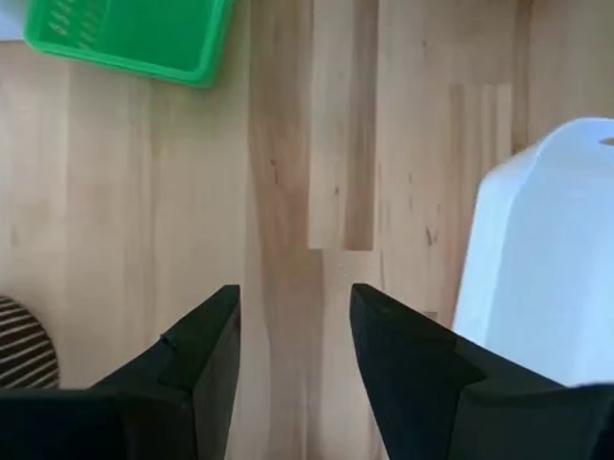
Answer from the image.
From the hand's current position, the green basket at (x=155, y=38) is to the left.
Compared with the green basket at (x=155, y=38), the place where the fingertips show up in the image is lower.
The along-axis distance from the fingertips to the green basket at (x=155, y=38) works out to 0.24 meters.
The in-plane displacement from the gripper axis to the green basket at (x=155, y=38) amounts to 0.09 meters to the left and 0.09 meters up.
